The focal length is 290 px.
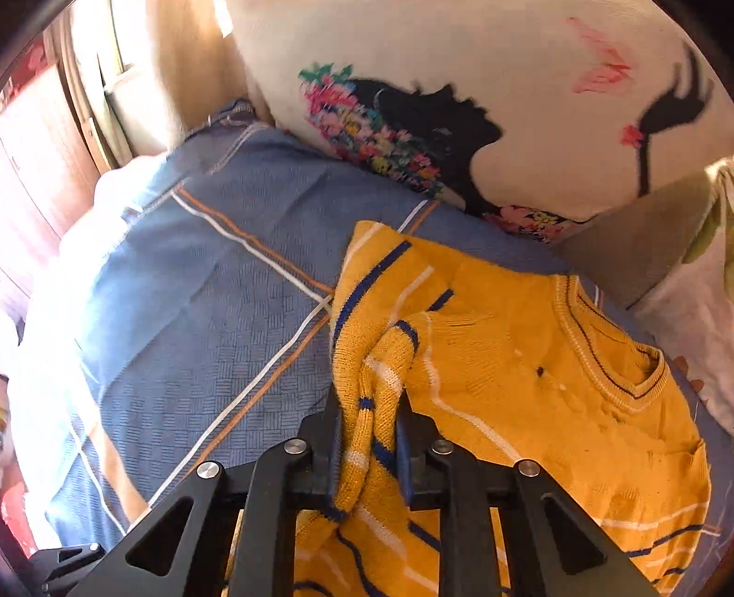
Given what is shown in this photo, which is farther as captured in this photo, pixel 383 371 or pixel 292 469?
pixel 383 371

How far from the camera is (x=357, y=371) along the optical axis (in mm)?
109

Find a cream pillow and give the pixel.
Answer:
(532, 88)

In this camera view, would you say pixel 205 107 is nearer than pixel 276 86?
No

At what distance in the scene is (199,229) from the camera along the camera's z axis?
217mm

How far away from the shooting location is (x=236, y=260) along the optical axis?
204 millimetres

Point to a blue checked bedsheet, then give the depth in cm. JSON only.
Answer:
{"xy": [206, 298], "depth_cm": 19.0}

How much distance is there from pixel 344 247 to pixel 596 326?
0.21 metres

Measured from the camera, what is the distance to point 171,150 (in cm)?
30.8

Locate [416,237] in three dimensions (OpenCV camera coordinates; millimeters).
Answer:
(39, -48, 219)

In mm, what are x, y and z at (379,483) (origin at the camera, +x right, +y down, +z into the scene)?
(5, 66, 87)

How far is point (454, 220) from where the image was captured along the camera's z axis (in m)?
0.23

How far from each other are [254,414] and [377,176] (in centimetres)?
21.5

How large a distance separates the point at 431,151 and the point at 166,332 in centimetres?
23.2

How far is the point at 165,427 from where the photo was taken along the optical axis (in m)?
0.14

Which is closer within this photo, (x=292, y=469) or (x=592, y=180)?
(x=292, y=469)

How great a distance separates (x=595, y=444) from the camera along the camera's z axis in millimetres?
123

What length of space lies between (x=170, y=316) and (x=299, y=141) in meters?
0.21

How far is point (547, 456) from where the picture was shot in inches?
4.72
